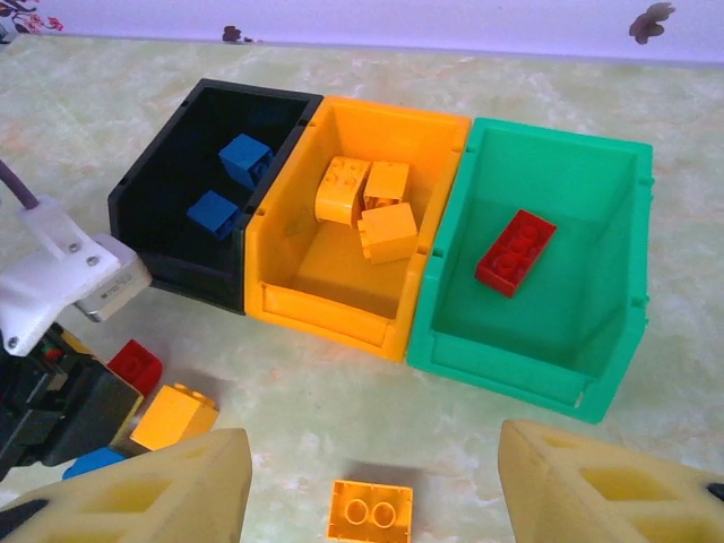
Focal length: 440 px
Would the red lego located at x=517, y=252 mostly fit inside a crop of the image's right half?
Yes

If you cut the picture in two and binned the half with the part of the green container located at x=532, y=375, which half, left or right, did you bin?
Right

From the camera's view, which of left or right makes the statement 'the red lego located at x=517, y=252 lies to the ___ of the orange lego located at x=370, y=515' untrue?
Left

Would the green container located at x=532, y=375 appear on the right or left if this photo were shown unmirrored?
Right

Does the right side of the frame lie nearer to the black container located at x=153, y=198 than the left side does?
No

